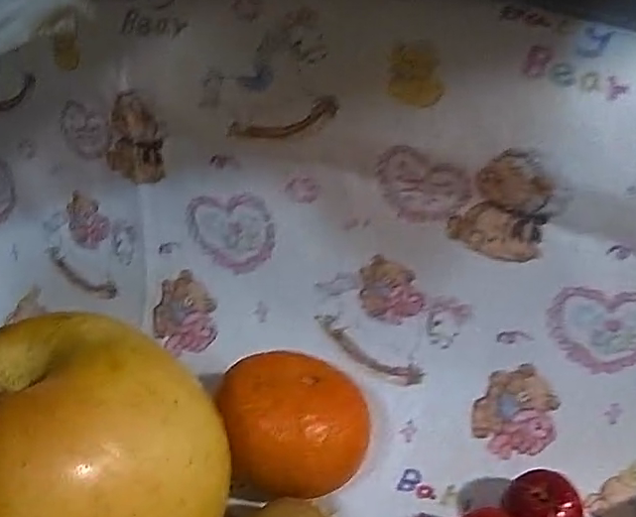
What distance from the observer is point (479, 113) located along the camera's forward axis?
6.22 inches

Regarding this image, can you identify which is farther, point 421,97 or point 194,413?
point 421,97

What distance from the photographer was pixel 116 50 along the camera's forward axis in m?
0.20

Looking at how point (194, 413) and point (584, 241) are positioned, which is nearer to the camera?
point (194, 413)

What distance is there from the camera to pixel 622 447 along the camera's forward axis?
0.18 meters

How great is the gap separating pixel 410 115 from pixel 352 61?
22 mm

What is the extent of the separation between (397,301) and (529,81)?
86mm

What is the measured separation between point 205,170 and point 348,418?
0.320ft

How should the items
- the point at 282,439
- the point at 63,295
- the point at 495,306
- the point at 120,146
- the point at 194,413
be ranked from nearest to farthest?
the point at 194,413
the point at 282,439
the point at 495,306
the point at 120,146
the point at 63,295

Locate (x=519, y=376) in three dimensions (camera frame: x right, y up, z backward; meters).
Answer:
(0.067, -0.037, -0.191)

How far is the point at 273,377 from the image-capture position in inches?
6.84

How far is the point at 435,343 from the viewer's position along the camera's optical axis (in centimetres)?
20.0

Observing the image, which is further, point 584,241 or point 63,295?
point 63,295

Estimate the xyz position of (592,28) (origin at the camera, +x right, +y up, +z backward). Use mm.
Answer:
(70, 64, -142)

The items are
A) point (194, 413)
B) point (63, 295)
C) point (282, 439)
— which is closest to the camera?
point (194, 413)

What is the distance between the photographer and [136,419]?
0.409 ft

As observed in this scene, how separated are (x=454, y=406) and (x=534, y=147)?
94 mm

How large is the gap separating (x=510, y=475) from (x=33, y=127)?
22.8 cm

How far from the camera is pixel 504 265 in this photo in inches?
7.04

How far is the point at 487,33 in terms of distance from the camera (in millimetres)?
150

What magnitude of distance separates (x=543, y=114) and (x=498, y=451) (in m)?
0.11

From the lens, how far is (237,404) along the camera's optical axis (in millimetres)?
168

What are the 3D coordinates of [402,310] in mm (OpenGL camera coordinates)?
(28, -17, -201)
